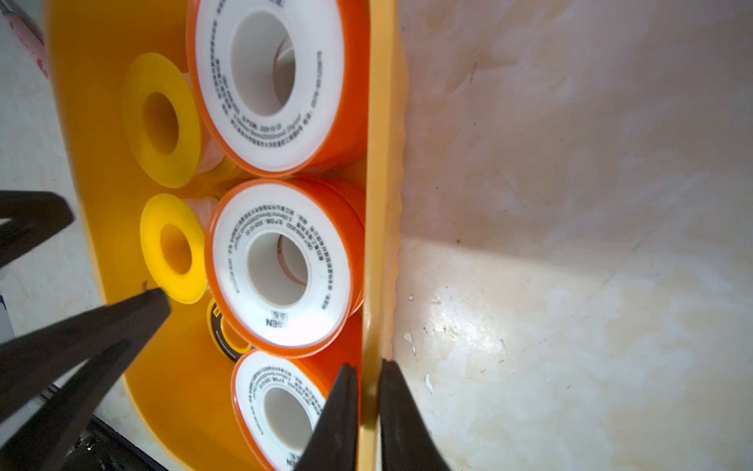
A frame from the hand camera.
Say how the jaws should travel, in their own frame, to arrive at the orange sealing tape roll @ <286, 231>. Left by 3.5 centimeters, up by 3.9 centimeters, forward by 3.4 centimeters
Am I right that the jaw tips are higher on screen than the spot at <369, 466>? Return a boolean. True
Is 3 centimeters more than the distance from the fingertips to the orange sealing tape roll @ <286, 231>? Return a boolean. False
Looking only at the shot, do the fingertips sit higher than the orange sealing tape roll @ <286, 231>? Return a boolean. False
